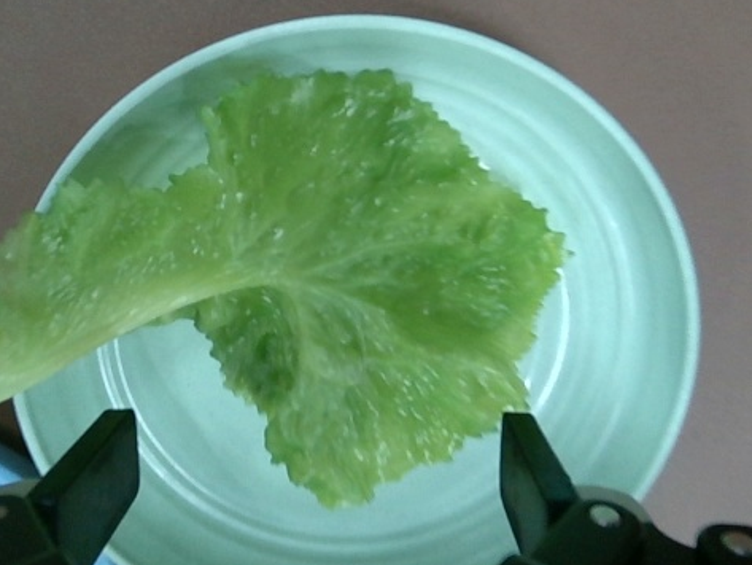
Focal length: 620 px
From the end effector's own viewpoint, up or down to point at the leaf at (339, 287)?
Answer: Go up.
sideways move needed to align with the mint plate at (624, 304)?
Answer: 3.6in to the right.
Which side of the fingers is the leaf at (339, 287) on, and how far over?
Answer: Estimate: 0.2in to the right.
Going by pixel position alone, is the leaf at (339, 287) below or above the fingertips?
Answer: In the picture, the leaf at (339, 287) is above the fingertips.
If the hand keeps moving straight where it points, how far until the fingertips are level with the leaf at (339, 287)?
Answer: The leaf at (339, 287) is 0.5in ahead.
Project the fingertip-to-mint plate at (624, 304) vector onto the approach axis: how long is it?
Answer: Looks like 1.1in.
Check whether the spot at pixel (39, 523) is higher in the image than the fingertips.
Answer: No.
